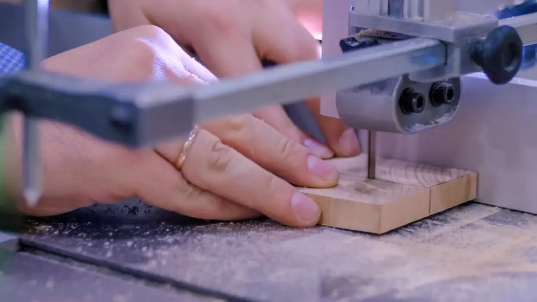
Q1. farther from camera: the light wood plank than the metal rod at x=316, y=76? Reply YES or NO.
A1. YES

Q2. How far does the spot at x=460, y=208 lie from the point of view of this shot? (Unit: cm)
A2. 67.0 cm

Q3. Camera-to-black plastic knob range? (Unit: cm)
A3. 56.0 cm

Q4. In this picture, how far from the camera is the spot at x=347, y=135? (Unit: cm)
A4. 71.4 cm

Q5. What is the direct line distance between the black plastic knob at x=499, y=54 and the metal rod at x=316, y=76? (Unit: cm)
A5. 13.3 cm

